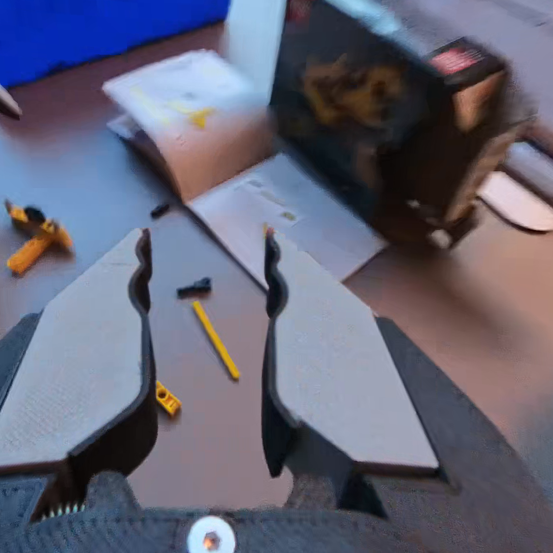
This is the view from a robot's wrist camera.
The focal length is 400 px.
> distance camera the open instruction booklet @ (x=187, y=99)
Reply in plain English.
Relative to the camera, the open instruction booklet @ (x=187, y=99) sits at a depth of 11.9 in.
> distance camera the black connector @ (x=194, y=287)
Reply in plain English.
Relative to the camera, the black connector @ (x=194, y=287) sits at a depth of 10.1 in.
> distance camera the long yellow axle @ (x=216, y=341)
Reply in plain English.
Relative to the camera, the long yellow axle @ (x=216, y=341) sits at a depth of 9.5 in.
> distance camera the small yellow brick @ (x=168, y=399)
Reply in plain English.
Relative to the camera, the small yellow brick @ (x=168, y=399) sits at a depth of 8.6 in.
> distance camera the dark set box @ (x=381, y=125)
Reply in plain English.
Relative to the camera, the dark set box @ (x=381, y=125) sits at a depth of 10.7 in.
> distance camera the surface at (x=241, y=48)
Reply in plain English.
Relative to the camera, the surface at (x=241, y=48) sits at a depth of 16.7 in.
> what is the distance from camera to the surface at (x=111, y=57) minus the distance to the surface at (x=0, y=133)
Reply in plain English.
Relative to the camera, the surface at (x=111, y=57) is deeper than the surface at (x=0, y=133) by 3.2 in.
